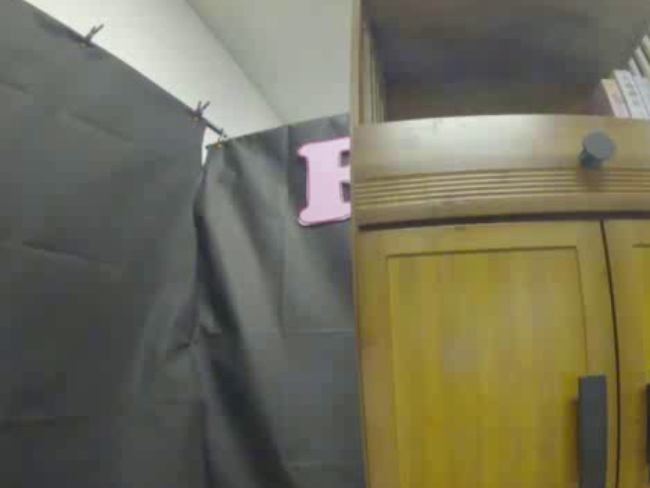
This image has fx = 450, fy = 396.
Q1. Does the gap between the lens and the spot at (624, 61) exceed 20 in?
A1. yes

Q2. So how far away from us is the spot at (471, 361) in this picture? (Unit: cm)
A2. Looks like 43.1 cm.

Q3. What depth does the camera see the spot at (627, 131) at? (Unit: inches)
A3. Its depth is about 18.5 in.

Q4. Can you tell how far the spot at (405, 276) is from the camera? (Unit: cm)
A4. It's about 48.1 cm away.

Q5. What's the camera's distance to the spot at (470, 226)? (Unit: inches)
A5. 19.0 in or so.

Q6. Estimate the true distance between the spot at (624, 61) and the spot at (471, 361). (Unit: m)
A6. Somewhere around 0.889 m.

